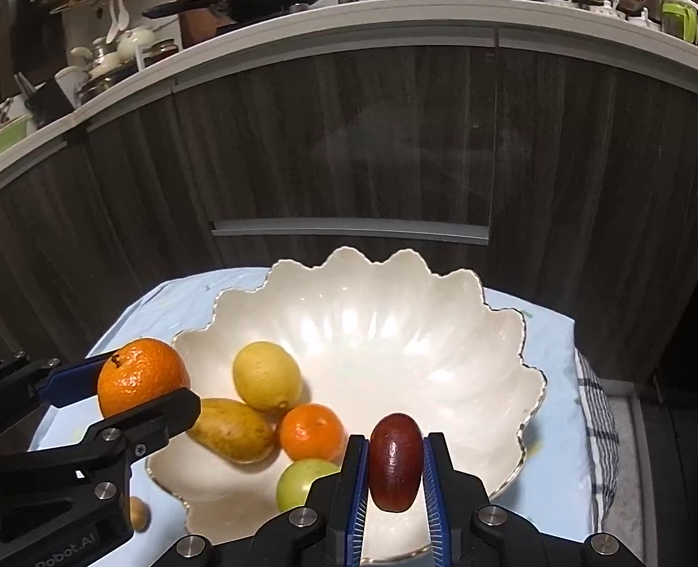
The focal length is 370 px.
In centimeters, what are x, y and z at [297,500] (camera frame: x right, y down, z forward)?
(-3.3, 12.4, 19.0)

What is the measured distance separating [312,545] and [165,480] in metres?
0.186

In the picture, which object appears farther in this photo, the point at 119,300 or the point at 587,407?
the point at 119,300

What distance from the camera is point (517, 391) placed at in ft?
0.715

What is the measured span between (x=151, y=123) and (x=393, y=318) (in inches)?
27.62

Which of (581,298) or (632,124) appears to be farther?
(581,298)

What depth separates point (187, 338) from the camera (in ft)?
0.987

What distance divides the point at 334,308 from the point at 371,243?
0.358 metres

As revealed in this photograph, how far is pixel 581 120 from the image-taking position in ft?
1.438

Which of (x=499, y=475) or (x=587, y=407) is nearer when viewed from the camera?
(x=499, y=475)

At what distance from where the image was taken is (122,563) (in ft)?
0.633

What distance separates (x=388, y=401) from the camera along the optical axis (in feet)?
0.945

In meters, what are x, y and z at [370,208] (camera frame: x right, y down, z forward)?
(0.036, -0.135, 0.658)

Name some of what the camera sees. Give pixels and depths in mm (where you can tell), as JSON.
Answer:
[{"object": "lemon", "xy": [268, 375], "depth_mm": 266}, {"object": "small mandarin", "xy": [312, 431], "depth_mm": 232}, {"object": "dark red oval fruit", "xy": [395, 462], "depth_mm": 98}, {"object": "green grape", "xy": [301, 481]}, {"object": "brownish-yellow fruit", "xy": [231, 429], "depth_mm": 239}]

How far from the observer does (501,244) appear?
0.611m

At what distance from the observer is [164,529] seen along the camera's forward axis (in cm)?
21.9

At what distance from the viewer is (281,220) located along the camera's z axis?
73.9 centimetres

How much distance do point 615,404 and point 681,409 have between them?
0.882 feet
